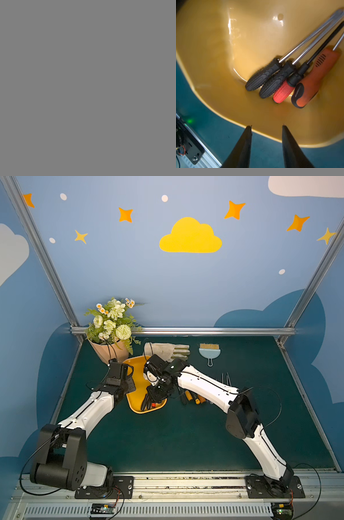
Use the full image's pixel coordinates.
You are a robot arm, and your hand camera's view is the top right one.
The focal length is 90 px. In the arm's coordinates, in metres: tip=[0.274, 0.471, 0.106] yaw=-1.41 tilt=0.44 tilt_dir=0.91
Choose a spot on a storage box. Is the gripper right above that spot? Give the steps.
Storage box: at (217, 50)
Going straight down, the gripper lands at: (273, 114)
Gap right in the image ≈ -0.075 m
Gap up in the image ≈ 0.084 m
Image right, in the arm's axes = (cos(yaw), sin(yaw)) = (cos(-1.41), sin(-1.41)) = (0.160, -0.987)
Image up, in the arm's axes = (-sin(yaw), cos(yaw)) = (0.987, 0.160)
Move = gap right × image right + gap up × image up = -0.075 × (0.160, -0.987) + 0.084 × (0.987, 0.160) = (0.071, 0.087) m
Goal = tip + move = (0.274, 0.471) + (0.071, 0.087) = (0.345, 0.558) m
Distance to move = √(0.071² + 0.087²) = 0.112 m
Lined up (within 0.02 m)? 0.112 ≥ 0.02, so no
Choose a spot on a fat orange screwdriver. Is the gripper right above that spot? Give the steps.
Fat orange screwdriver: at (315, 81)
Going straight down, the gripper lands at: (273, 114)
Gap right in the image ≈ 0.051 m
Gap up in the image ≈ 0.047 m
Image right, in the arm's axes = (cos(yaw), sin(yaw)) = (cos(-1.41), sin(-1.41)) = (0.160, -0.987)
Image up, in the arm's axes = (-sin(yaw), cos(yaw)) = (0.987, 0.160)
Move = gap right × image right + gap up × image up = 0.051 × (0.160, -0.987) + 0.047 × (0.987, 0.160) = (0.055, -0.043) m
Goal = tip + move = (0.274, 0.471) + (0.055, -0.043) = (0.329, 0.428) m
Distance to move = √(0.055² + (-0.043)²) = 0.070 m
Lined up (within 0.02 m)? 0.070 ≥ 0.02, so no
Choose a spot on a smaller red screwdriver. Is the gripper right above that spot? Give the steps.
Smaller red screwdriver: at (283, 92)
Going straight down, the gripper lands at: (273, 114)
Gap right in the image ≈ 0.011 m
Gap up in the image ≈ 0.031 m
Image right, in the arm's axes = (cos(yaw), sin(yaw)) = (cos(-1.41), sin(-1.41)) = (0.160, -0.987)
Image up, in the arm's axes = (-sin(yaw), cos(yaw)) = (0.987, 0.160)
Move = gap right × image right + gap up × image up = 0.011 × (0.160, -0.987) + 0.031 × (0.987, 0.160) = (0.032, -0.006) m
Goal = tip + move = (0.274, 0.471) + (0.032, -0.006) = (0.306, 0.465) m
Distance to move = √(0.032² + (-0.006)²) = 0.033 m
Lined up (within 0.02 m)? 0.033 ≥ 0.02, so no
